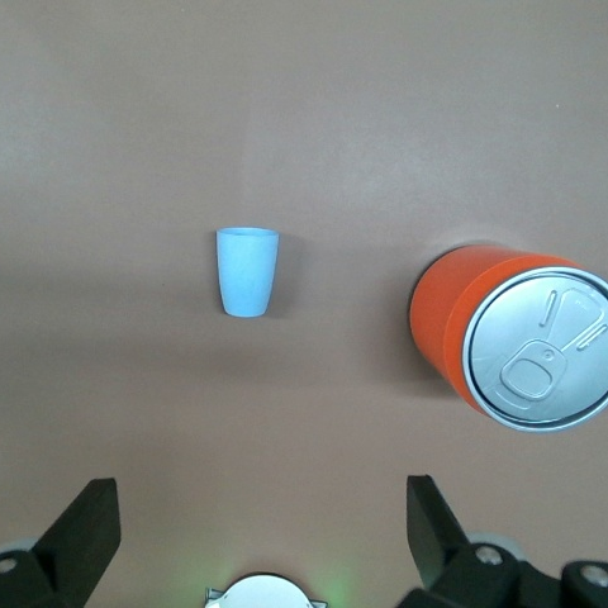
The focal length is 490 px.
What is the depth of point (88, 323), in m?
0.680
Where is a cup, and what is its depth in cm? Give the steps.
Pixel: (246, 247)
Edge pixels: (219, 272), (274, 272)
Apparent size = 274 − 219 = 55 px
Physical size ≈ 6.7 cm
Depth = focal length × physical size / apparent size = 490 × 6.7 / 55 = 59.7 cm
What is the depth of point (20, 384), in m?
0.700
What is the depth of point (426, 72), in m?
0.607
